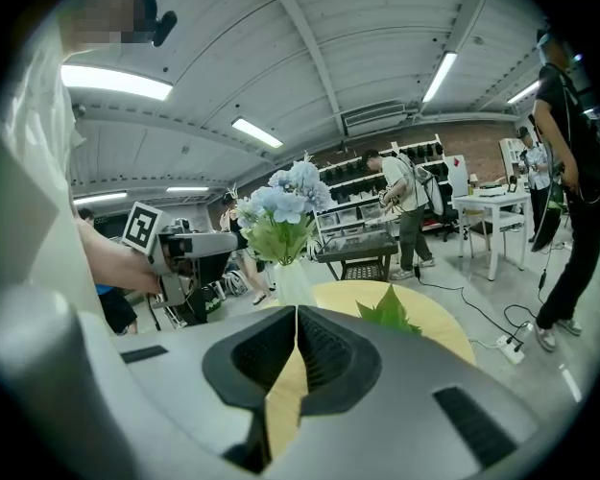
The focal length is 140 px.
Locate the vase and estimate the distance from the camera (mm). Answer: (293,281), 246 mm
